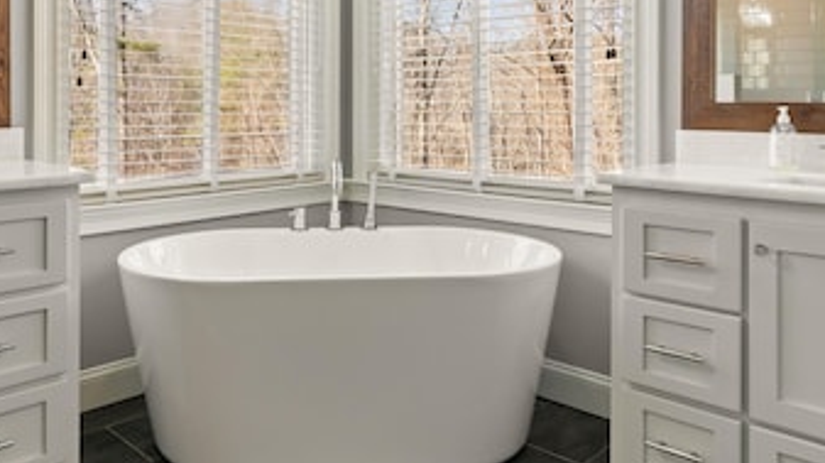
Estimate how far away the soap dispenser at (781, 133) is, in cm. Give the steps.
Opposite edges: (784, 105), (781, 169)
Physical span ≈ 18.2 cm
Apparent span = √((784 − 781)² + (169 − 105)²) = 64 px
Focal length ≈ 760 px
Depth = focal length × physical span / apparent span = 760 × 18.2 / 64 = 216.1 cm
